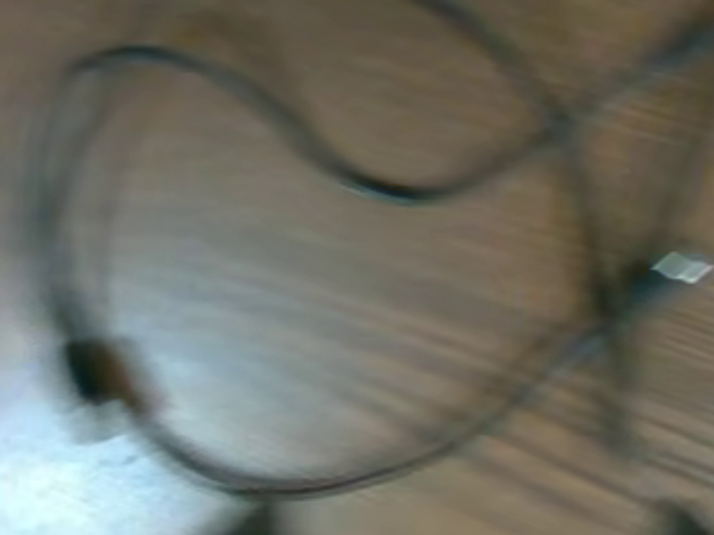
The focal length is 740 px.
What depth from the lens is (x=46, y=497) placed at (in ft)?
0.92

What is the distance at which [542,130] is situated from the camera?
0.632 ft

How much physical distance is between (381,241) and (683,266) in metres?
0.09

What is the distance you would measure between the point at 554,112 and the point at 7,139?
0.19 m

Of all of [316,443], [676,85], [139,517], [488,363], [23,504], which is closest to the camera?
[676,85]

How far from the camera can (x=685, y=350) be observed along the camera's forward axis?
0.18 metres

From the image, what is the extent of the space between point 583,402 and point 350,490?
0.08m

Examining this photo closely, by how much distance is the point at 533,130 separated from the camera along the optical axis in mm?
194

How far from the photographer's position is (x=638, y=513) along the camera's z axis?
189 millimetres

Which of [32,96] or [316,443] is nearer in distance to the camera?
[316,443]

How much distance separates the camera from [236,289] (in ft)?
0.79

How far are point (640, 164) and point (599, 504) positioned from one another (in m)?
0.09

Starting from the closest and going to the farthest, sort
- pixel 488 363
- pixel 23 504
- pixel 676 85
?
pixel 676 85 → pixel 488 363 → pixel 23 504

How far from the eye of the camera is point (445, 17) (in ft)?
0.66

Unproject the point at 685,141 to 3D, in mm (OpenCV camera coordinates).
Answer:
(84, -32, 176)

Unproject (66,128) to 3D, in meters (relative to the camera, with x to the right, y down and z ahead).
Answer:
(-0.095, -0.047, 0.265)

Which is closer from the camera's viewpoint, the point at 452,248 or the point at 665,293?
the point at 665,293

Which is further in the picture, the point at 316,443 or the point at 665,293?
the point at 316,443

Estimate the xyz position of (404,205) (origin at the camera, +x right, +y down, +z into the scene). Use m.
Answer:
(0.014, -0.018, 0.212)

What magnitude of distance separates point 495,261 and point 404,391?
4.7cm

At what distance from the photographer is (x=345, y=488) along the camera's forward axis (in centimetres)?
22.8

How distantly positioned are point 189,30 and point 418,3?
0.08 m

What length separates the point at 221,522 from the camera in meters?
0.25
